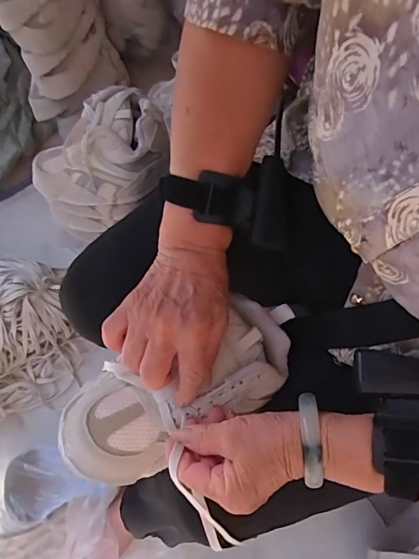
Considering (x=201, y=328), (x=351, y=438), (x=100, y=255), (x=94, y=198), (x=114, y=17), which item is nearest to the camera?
(x=351, y=438)

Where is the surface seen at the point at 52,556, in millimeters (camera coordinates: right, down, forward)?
(-241, 426, 605)

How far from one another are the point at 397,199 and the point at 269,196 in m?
0.142

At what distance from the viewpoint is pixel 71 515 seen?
64.0cm

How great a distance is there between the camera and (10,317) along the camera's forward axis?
0.730 metres

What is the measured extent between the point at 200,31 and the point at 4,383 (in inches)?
27.69

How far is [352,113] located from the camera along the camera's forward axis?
221 millimetres

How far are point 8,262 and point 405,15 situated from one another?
748 millimetres

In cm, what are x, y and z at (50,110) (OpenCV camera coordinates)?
(-29.6, -31.1, 81.6)

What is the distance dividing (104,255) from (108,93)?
245 millimetres

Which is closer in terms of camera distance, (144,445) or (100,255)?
(144,445)

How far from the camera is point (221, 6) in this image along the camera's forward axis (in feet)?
0.874

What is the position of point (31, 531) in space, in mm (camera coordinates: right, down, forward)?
(-267, 378, 595)

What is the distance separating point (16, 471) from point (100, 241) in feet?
1.496

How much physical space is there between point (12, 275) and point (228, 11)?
60.9cm

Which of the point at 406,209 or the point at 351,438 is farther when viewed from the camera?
the point at 351,438

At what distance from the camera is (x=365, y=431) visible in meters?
0.271

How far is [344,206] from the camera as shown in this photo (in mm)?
238

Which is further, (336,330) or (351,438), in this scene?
(336,330)

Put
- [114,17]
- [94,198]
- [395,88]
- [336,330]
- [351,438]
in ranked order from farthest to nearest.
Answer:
[114,17], [94,198], [336,330], [351,438], [395,88]

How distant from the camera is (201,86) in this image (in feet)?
0.969

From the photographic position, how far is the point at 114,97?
0.565 meters

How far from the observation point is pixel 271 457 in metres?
0.275
